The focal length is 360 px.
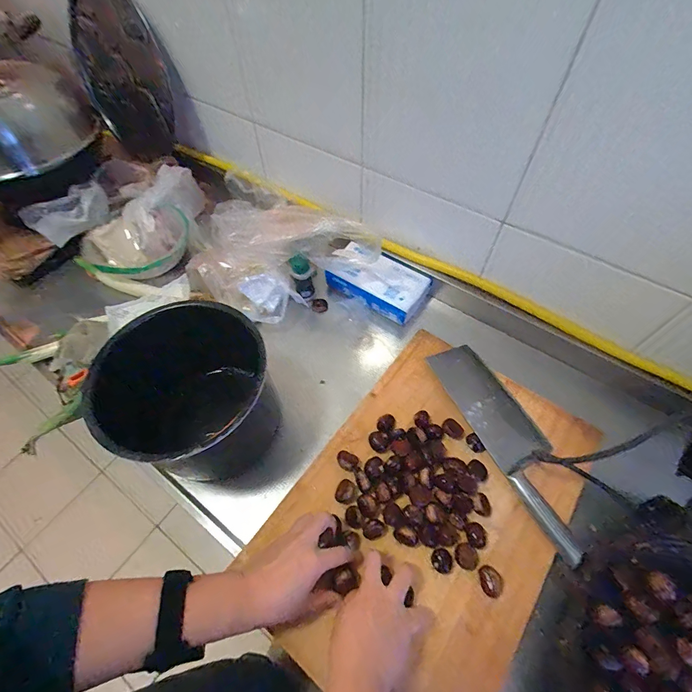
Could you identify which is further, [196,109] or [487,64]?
[196,109]

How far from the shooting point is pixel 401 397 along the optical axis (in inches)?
22.02

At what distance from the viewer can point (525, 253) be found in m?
0.569

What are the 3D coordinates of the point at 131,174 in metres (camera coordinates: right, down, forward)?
(-0.478, -0.381, 0.809)

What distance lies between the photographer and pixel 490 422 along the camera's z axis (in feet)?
1.724

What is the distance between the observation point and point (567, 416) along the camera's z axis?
21.60 inches

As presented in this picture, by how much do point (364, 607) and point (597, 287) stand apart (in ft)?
1.765

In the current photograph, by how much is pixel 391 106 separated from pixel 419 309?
34.1 cm

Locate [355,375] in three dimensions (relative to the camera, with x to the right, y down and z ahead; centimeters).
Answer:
(1.7, 5.1, 62.8)

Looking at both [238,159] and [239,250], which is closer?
[239,250]

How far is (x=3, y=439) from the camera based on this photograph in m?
1.488

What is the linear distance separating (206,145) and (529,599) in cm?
103.8

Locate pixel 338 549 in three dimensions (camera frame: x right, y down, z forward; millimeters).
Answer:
(-9, 233, 416)

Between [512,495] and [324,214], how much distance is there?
1.565 ft

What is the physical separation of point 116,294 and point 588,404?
0.853 m

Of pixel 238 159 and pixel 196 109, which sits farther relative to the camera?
pixel 238 159

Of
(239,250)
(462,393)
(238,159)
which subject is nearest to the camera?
(462,393)

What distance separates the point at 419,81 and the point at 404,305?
1.225 ft

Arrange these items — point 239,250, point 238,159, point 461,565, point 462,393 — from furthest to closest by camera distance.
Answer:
1. point 238,159
2. point 239,250
3. point 462,393
4. point 461,565

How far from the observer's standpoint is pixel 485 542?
0.454 m

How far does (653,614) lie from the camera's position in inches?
15.27

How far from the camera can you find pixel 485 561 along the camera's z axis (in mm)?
447

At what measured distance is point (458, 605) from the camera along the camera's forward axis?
0.429 metres
